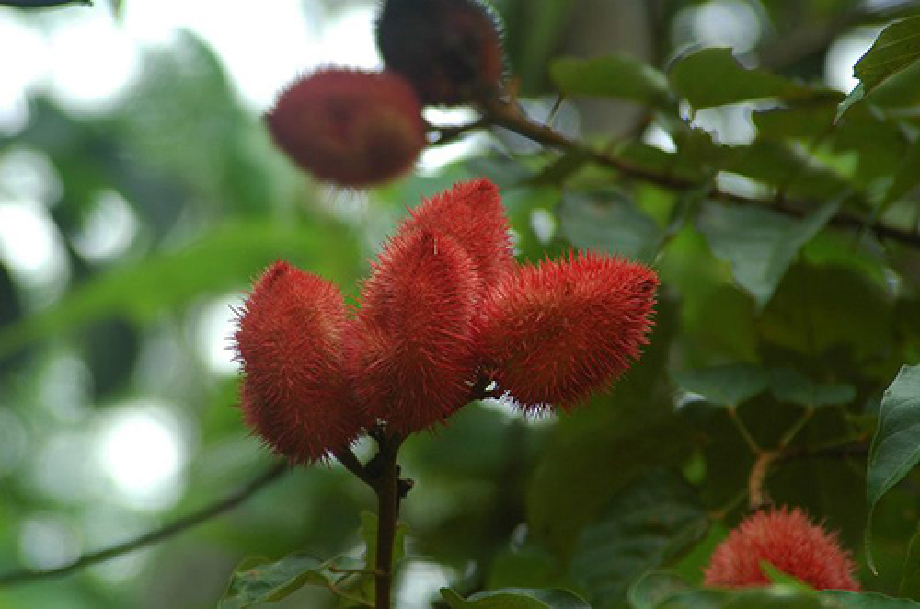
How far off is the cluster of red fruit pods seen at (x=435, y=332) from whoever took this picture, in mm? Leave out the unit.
397
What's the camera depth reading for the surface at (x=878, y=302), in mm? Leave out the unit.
568
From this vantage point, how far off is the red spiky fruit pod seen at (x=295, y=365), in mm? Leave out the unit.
406
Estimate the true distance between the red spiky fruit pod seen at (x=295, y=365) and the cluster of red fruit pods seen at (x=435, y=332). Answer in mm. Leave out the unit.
33
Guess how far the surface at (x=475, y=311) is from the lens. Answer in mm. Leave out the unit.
405
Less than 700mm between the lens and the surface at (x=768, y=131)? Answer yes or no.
yes
